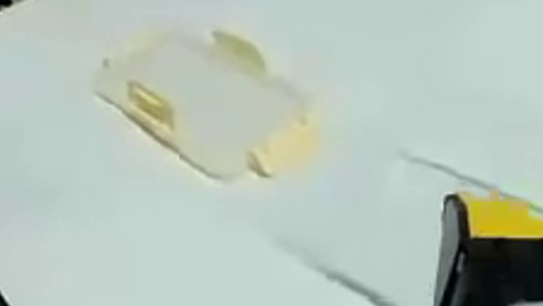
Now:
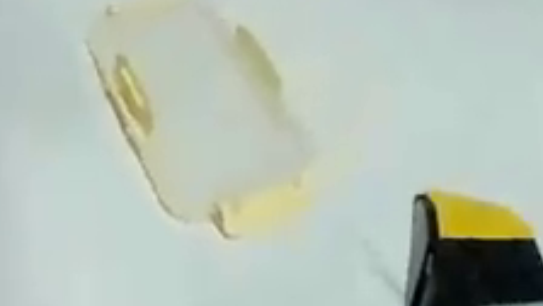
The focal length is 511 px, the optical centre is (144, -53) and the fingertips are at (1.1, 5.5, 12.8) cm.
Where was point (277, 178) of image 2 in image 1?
[285, 122]
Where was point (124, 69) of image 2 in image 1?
[138, 89]
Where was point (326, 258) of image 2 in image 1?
[352, 162]
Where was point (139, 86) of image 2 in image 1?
[154, 95]
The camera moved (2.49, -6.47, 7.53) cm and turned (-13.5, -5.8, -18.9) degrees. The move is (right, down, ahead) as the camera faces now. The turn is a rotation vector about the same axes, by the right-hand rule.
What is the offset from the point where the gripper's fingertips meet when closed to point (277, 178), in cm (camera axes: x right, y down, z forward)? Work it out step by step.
Match in image 1: (285, 122)
Lens distortion: large, but it mostly cancels out here
With the camera's turn undone = (285, 122) rotated by (13.5, 5.8, 18.9) degrees = (288, 43)
Shift in y = 43 − 178 = -135 px
Pixels from centre = 43 − (-53) = 96 px
Depth = (focal length × move down − pixels from centre × move ahead) / shift = (511 × (-6.47) − 96 × 7.53) / (-135) = (-3306.17 − 722.88) / (-135) = -4029.05 / (-135) = 29.8 cm
Right of the camera ≈ 8.6 cm
Down from the camera ≈ 14.9 cm
From the fingertips = (right, down, depth) − fingertips = (8.6, 14.9, 29.8) − (1.1, 5.5, 12.8) = (7.5, 9.4, 17.0) cm
Is that point where the fingertips would close? no
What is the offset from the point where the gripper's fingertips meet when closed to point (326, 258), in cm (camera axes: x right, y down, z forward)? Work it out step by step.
Match in image 1: (352, 162)
Lens distortion: too large to triangulate
Depth by eye ≈ 24.6 cm
Right of the camera ≈ 10.6 cm
Down from the camera ≈ 18.2 cm
From the fingertips = (right, down, depth) − fingertips = (10.6, 18.2, 24.6) − (1.1, 5.5, 12.8) = (9.5, 12.7, 11.8) cm
Is that point where the fingertips would close? no
